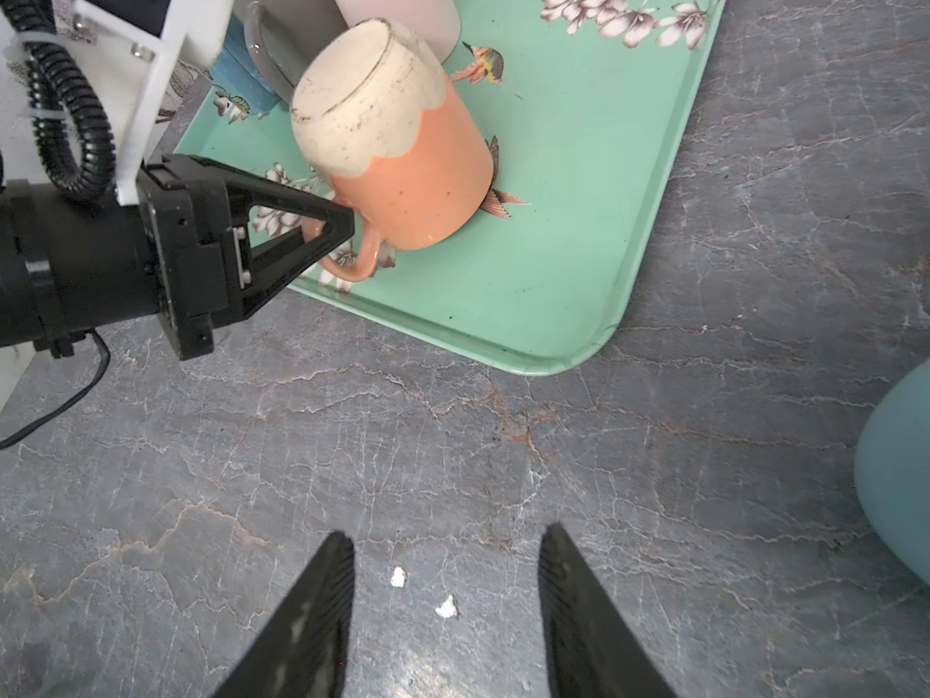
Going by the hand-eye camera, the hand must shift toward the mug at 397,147 up.
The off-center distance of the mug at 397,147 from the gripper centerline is 20 millimeters left.
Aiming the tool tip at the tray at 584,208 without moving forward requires 85 millimeters right and 15 millimeters up.
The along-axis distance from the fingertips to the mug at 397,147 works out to 172 millimeters.
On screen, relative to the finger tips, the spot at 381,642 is lower.
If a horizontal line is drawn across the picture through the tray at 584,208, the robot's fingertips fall below it.
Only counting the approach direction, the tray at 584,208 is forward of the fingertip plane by 192 millimeters.
